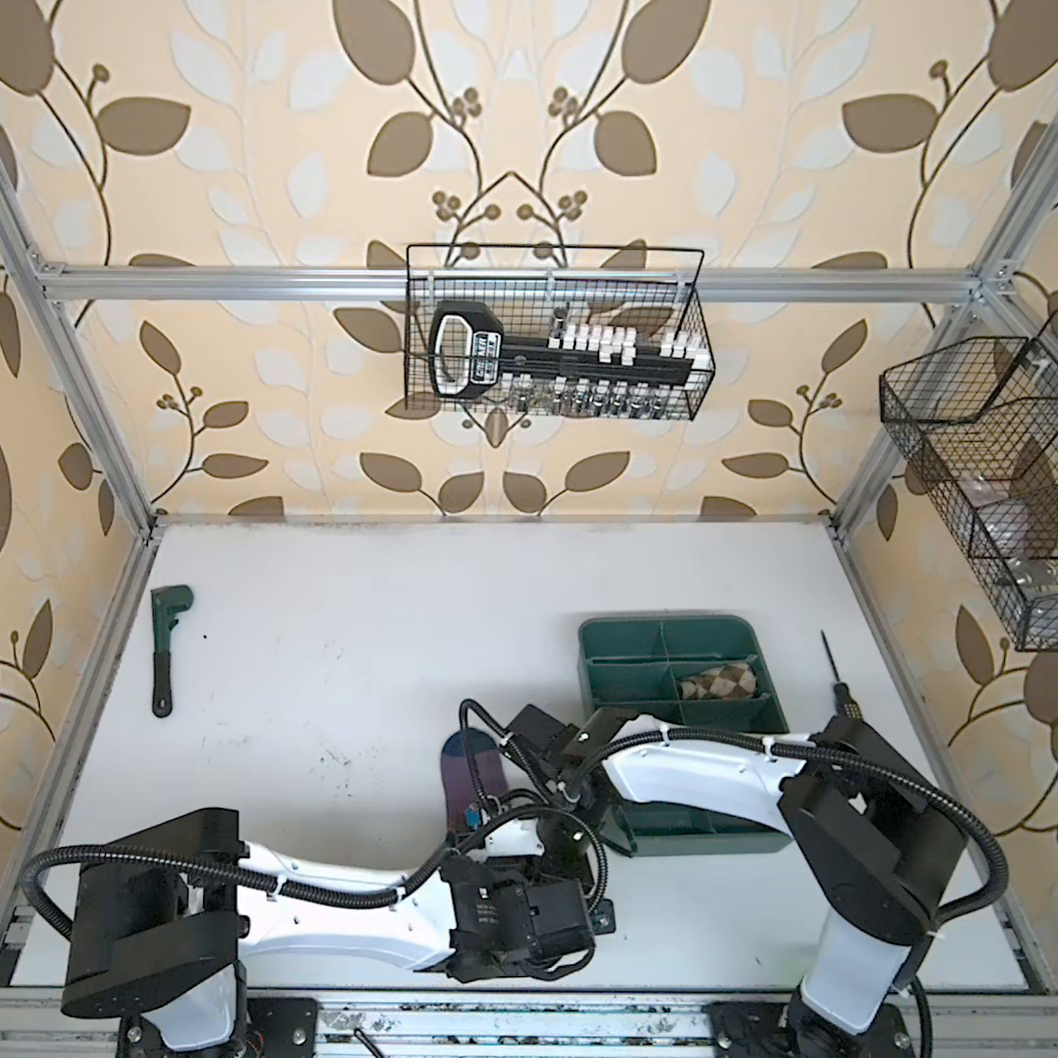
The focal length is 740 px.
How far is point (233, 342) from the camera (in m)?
1.01
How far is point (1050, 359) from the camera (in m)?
0.80
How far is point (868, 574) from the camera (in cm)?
121.3
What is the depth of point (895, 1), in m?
0.73
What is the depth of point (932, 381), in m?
0.86
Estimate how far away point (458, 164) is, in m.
0.84
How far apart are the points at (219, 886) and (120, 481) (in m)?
0.89
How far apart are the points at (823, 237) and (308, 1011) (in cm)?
107.2
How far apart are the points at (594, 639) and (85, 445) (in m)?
0.80
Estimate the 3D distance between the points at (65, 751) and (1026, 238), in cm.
137.8
